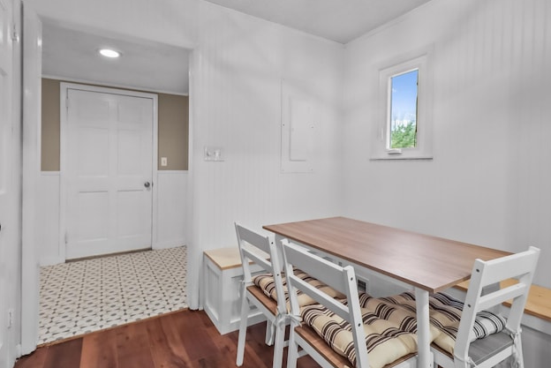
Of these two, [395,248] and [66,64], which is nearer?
[395,248]

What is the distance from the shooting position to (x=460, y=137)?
2.11m

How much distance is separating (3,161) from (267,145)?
68.7 inches

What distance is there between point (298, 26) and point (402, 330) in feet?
8.28

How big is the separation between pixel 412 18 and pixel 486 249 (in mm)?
1876

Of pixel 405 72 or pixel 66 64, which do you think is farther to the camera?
pixel 66 64

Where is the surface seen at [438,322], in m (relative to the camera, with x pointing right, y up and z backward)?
(0.65, -0.55, -1.20)

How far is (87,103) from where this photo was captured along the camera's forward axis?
11.8 ft

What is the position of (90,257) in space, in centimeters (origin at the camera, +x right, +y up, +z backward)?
(-225, -89, -370)

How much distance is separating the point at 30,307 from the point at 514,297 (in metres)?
2.50

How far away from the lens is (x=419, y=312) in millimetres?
1041

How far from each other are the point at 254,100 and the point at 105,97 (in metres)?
2.21

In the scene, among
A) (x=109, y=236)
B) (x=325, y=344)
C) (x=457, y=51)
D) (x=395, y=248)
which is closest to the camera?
(x=325, y=344)

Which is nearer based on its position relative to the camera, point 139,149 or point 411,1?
point 411,1

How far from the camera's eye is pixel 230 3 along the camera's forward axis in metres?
2.33

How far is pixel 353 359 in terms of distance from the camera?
3.41ft

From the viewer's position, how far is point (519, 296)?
1.15 metres

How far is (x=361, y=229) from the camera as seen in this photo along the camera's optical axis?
188cm

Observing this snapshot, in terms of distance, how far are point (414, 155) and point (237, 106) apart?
150 centimetres

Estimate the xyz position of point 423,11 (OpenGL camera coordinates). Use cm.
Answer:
(115, 134, -234)

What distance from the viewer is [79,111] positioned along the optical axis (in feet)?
11.7

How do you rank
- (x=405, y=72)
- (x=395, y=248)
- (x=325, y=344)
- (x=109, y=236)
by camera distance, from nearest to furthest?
1. (x=325, y=344)
2. (x=395, y=248)
3. (x=405, y=72)
4. (x=109, y=236)

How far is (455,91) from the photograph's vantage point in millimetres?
2136
